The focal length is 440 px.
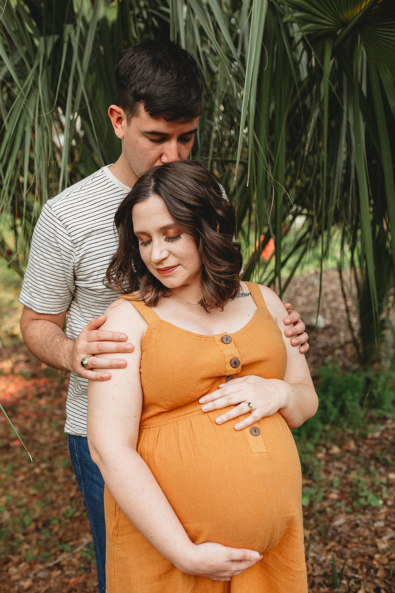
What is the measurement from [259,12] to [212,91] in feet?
3.93

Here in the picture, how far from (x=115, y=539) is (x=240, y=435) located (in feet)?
1.39

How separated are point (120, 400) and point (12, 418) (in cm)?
326

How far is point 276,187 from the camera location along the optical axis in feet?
5.57

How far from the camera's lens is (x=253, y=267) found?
1824mm

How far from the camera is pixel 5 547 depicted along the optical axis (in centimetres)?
257

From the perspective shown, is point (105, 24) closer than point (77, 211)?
No

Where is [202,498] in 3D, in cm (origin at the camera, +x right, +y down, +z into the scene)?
(1, 48, 106)

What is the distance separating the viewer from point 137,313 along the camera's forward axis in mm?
1138

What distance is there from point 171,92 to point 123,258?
501 mm

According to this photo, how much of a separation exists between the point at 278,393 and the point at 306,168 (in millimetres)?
1536

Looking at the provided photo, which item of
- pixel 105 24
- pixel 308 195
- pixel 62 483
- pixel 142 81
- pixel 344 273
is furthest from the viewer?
pixel 344 273

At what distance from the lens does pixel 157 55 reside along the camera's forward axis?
1.34 m

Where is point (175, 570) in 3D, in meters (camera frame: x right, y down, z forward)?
(-0.05, 0.69, 1.11)

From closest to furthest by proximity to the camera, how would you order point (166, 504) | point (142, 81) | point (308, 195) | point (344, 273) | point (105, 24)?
point (166, 504) < point (142, 81) < point (105, 24) < point (308, 195) < point (344, 273)

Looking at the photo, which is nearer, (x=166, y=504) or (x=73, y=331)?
(x=166, y=504)

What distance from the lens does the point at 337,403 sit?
11.0 feet

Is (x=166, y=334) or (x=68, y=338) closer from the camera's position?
(x=166, y=334)

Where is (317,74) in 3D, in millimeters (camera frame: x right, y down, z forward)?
(413, -764, 1529)

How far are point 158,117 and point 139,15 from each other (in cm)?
137

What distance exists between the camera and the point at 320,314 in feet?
16.1

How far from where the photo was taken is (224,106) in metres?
2.18

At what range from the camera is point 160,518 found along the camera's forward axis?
1009 mm
